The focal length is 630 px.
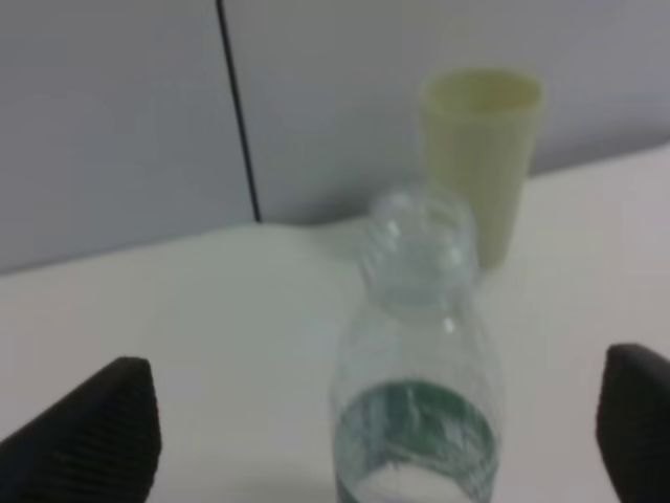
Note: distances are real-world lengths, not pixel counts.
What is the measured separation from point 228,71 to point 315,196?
0.117 m

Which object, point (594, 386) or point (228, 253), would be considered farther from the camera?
point (228, 253)

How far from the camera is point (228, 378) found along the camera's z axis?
0.313 meters

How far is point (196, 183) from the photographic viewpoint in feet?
1.488

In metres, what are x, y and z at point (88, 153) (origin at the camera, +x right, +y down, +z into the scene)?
(-0.162, -0.062, 0.423)

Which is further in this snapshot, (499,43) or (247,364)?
(499,43)

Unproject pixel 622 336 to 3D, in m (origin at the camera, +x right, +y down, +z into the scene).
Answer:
(0.153, 0.048, 0.342)

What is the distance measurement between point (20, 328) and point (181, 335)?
92 millimetres

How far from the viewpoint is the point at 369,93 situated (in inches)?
18.01

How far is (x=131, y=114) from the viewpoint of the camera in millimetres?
415

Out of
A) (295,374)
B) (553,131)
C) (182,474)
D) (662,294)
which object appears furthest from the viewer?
(553,131)

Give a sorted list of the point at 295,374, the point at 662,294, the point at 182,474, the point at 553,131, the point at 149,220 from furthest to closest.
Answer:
the point at 553,131 → the point at 149,220 → the point at 662,294 → the point at 295,374 → the point at 182,474

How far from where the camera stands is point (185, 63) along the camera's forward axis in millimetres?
404

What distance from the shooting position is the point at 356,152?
0.482 m

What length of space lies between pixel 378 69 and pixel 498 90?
0.297 feet

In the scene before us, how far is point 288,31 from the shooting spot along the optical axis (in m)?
0.411

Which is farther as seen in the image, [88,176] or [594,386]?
[88,176]

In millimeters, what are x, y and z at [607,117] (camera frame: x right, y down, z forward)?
(234, -110, 549)

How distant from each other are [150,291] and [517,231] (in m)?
0.246

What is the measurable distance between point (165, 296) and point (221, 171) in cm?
11.6

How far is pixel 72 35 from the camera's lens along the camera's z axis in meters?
0.374

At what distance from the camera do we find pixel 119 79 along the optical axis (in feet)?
1.309

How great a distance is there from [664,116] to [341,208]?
310mm
